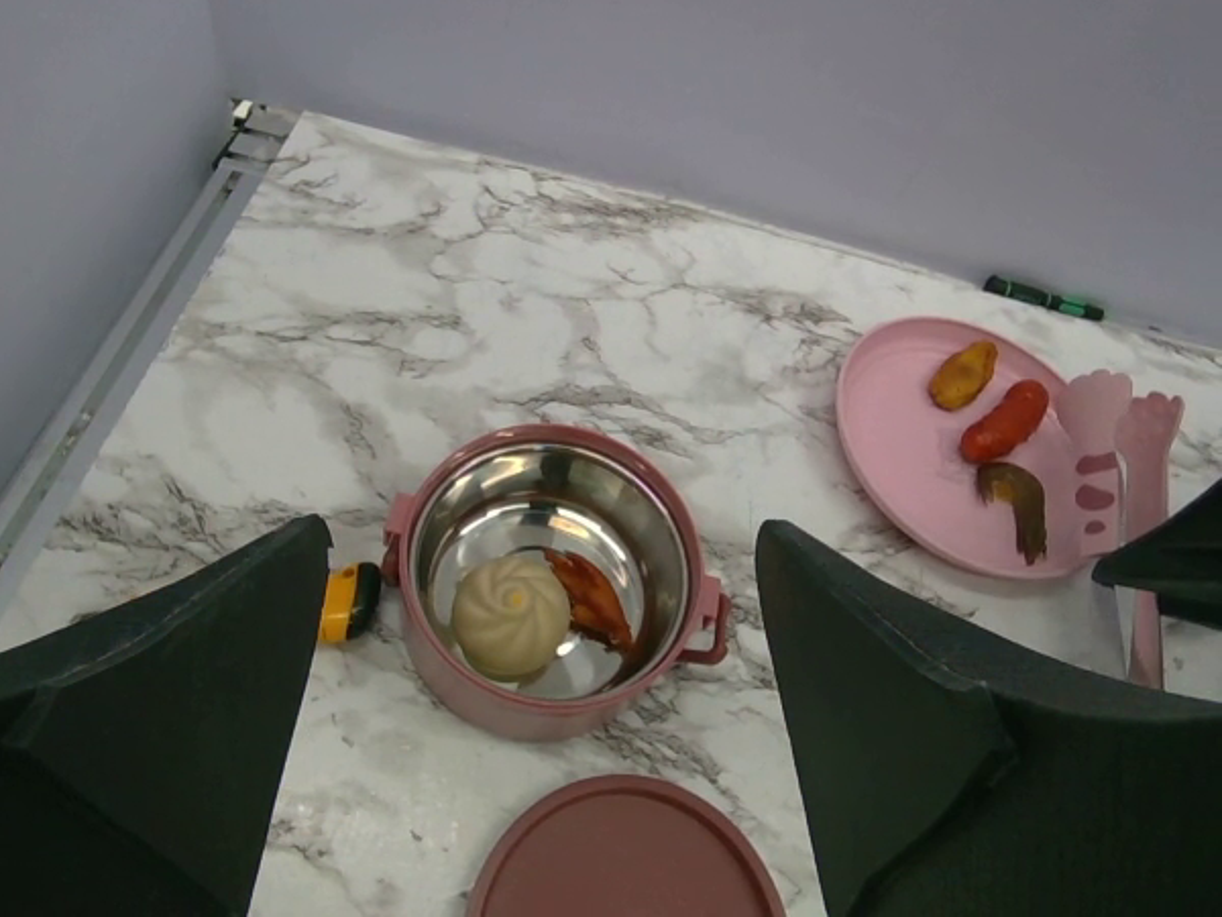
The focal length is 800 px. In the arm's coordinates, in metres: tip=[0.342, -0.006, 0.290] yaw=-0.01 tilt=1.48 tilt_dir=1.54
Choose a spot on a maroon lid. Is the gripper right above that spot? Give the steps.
Maroon lid: pixel (622, 862)
Spot straight below the gripper: (453, 808)
Error right in the image ≈ 0.079 m
Error up in the image ≈ -0.022 m
Image right, in the arm's axes = (cos(yaw), sin(yaw)) = (cos(-0.01), sin(-0.01)) = (1.000, -0.010)
Image up, in the arm's axes = (-sin(yaw), cos(yaw)) = (0.010, 1.000)
Move = error right × image right + error up × image up = 0.079 × (1.000, -0.010) + (-0.022) × (0.010, 1.000) = (0.079, -0.023) m
New position = tip + move = (0.342, -0.006) + (0.079, -0.023) = (0.421, -0.029) m
Length of the move = √(0.079² + (-0.023)²) = 0.082 m
Lined up (within 0.02 m)? 0.082 ≥ 0.02, so no
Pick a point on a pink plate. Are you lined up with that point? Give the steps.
Pink plate: pixel (897, 430)
Spot straight below the gripper: (453, 808)
Error right in the image ≈ 0.277 m
Error up in the image ≈ 0.239 m
Image right, in the arm's axes = (cos(yaw), sin(yaw)) = (cos(-0.01), sin(-0.01)) = (1.000, -0.010)
Image up, in the arm's axes = (-sin(yaw), cos(yaw)) = (0.010, 1.000)
Move = error right × image right + error up × image up = 0.277 × (1.000, -0.010) + 0.239 × (0.010, 1.000) = (0.279, 0.236) m
New position = tip + move = (0.342, -0.006) + (0.279, 0.236) = (0.621, 0.230) m
Length of the move = √(0.279² + 0.236²) = 0.365 m
Lined up (within 0.02 m)? 0.365 ≥ 0.02, so no
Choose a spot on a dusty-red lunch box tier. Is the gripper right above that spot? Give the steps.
Dusty-red lunch box tier: pixel (479, 704)
Spot straight below the gripper: (453, 808)
Error right in the image ≈ 0.007 m
Error up in the image ≈ 0.038 m
Image right, in the arm's axes = (cos(yaw), sin(yaw)) = (cos(-0.01), sin(-0.01)) = (1.000, -0.010)
Image up, in the arm's axes = (-sin(yaw), cos(yaw)) = (0.010, 1.000)
Move = error right × image right + error up × image up = 0.007 × (1.000, -0.010) + 0.038 × (0.010, 1.000) = (0.007, 0.038) m
New position = tip + move = (0.342, -0.006) + (0.007, 0.038) = (0.349, 0.032) m
Length of the move = √(0.007² + 0.038²) = 0.039 m
Lined up (within 0.02 m)? 0.039 ≥ 0.02, so no
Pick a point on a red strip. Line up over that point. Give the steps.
Red strip: pixel (591, 596)
Spot straight below the gripper: (453, 808)
Error right in the image ≈ 0.062 m
Error up in the image ≈ 0.100 m
Image right, in the arm's axes = (cos(yaw), sin(yaw)) = (cos(-0.01), sin(-0.01)) = (1.000, -0.010)
Image up, in the arm's axes = (-sin(yaw), cos(yaw)) = (0.010, 1.000)
Move = error right × image right + error up × image up = 0.062 × (1.000, -0.010) + 0.100 × (0.010, 1.000) = (0.063, 0.099) m
New position = tip + move = (0.342, -0.006) + (0.063, 0.099) = (0.405, 0.093) m
Length of the move = √(0.063² + 0.099²) = 0.117 m
Lined up before the move (within 0.02 m)? 0.117 ≥ 0.02, so no
